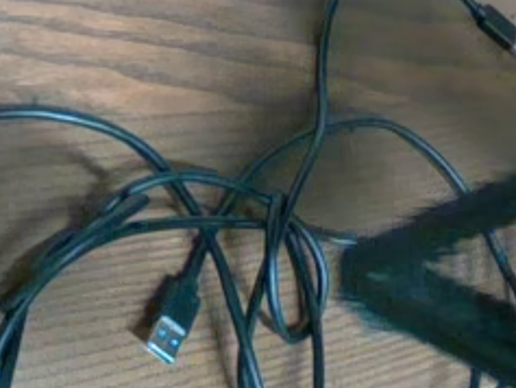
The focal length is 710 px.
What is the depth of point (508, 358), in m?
0.174
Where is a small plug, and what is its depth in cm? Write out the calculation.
Position in the image: (177, 317)
Endpoints: (161, 359), (188, 278)
Size in the image = √((188 - 161)² + (359 - 278)²) = 85 px
Real size ≈ 3.3 cm
Distance = focal length × real size / size in the image = 710 × 3.3 / 85 = 27.6 cm
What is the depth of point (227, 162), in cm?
30.1
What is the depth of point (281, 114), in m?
0.323
